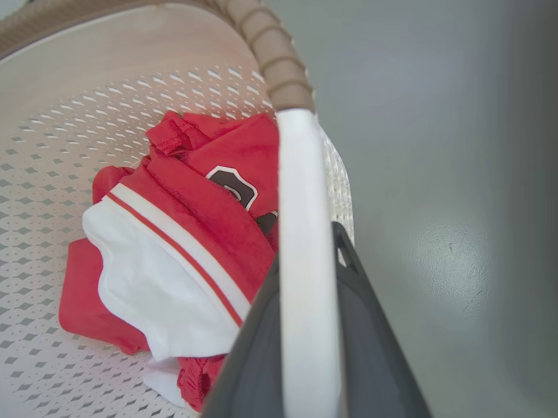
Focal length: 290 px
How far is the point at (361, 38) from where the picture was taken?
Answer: 15 in.
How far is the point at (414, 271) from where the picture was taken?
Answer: 13 in.
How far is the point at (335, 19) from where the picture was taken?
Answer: 16 in.
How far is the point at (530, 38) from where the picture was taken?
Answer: 12 in.
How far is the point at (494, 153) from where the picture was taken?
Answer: 12 in.
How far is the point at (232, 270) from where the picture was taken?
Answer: 6 in.
